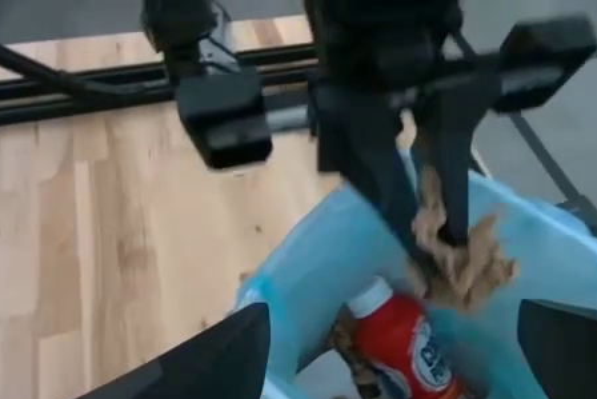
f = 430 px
Q1. Going by the picture alone, is the red white-capped container seen at (407, 350) up or down from the crumpled brown paper wad seen at (459, 260)? One word. Return JSON.
A1. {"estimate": "down"}

Q2. Hey, can you tell whether the gripper is left or right of the crumpled brown paper wad seen at (459, 260) in this picture? Return JSON.
A2. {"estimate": "left"}

Q3. To reach the crumpled brown paper wad seen at (459, 260), which is stationary, would the red white-capped container seen at (407, 350) move closer to the camera or farther from the camera? Return JSON.
A3. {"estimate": "closer"}

Q4. Which way — left or right — should the gripper slide to line up with the red white-capped container seen at (407, 350)? Return JSON.
A4. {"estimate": "right"}

